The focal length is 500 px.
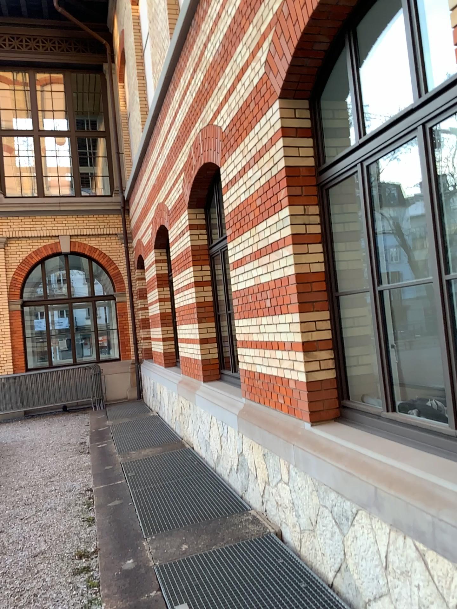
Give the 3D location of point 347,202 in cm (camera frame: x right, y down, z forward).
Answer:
(89, -71, 374)

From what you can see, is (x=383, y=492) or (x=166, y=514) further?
(x=166, y=514)

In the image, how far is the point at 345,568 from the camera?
2975 mm

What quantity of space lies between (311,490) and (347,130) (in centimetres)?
249

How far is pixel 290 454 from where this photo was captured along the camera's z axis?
3.68 meters

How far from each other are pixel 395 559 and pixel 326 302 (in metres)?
1.74

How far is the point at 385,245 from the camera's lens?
3.05 metres

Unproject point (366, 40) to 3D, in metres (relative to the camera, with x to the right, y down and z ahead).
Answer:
(0.83, -1.54, 3.02)

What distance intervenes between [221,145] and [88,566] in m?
3.76

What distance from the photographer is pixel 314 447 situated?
11.0 feet

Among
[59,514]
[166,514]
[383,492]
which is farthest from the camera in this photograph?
[59,514]

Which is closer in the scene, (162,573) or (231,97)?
(162,573)

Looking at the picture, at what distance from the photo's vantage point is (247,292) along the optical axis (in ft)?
15.0

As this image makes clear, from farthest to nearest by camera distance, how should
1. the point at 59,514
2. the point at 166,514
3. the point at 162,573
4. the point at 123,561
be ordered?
the point at 59,514
the point at 166,514
the point at 123,561
the point at 162,573

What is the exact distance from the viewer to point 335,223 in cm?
380

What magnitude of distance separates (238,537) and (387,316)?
7.01 feet

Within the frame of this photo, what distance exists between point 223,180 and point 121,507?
3306 millimetres

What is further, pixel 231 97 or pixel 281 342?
pixel 231 97

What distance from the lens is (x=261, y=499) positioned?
4305mm

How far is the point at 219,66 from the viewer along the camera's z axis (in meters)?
4.69

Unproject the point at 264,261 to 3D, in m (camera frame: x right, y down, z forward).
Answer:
(0.30, -0.30, 4.16)

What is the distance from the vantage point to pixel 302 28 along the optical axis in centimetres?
325

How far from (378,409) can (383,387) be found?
16cm
